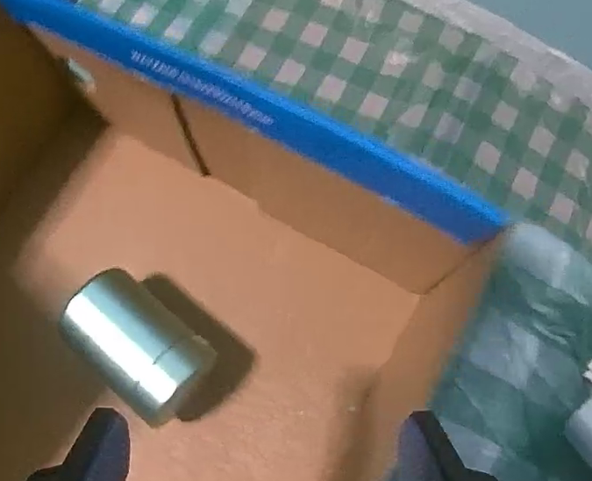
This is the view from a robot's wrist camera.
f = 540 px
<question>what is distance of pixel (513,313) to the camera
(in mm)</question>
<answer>258</answer>
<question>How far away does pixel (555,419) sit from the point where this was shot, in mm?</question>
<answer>242</answer>
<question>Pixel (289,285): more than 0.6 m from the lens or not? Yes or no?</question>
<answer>No</answer>
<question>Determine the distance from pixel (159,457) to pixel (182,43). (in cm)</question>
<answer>62.5</answer>
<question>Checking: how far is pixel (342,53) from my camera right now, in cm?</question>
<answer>70.6</answer>
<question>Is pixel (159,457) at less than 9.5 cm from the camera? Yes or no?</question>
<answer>No</answer>
